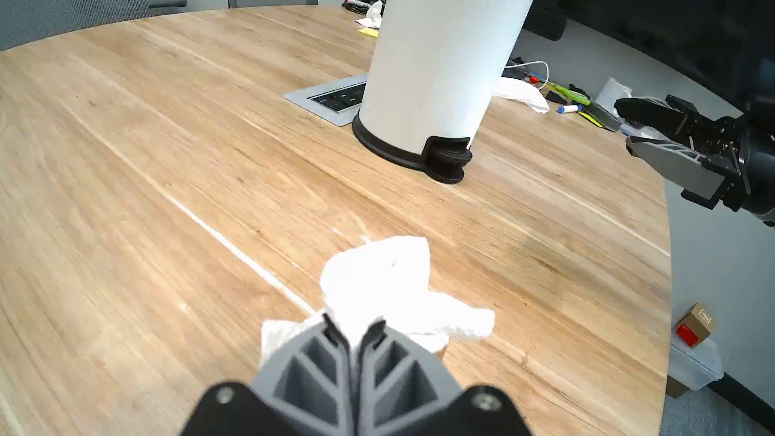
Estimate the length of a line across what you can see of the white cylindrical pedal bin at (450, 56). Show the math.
Actual size ≈ 15.7 cm
Edge pixels: (380, 31), (500, 74)
Apparent size = √((500 - 380)² + (74 - 31)²) = 127 px
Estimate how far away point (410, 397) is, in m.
0.093
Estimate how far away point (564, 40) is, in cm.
106.9
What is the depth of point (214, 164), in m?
0.395
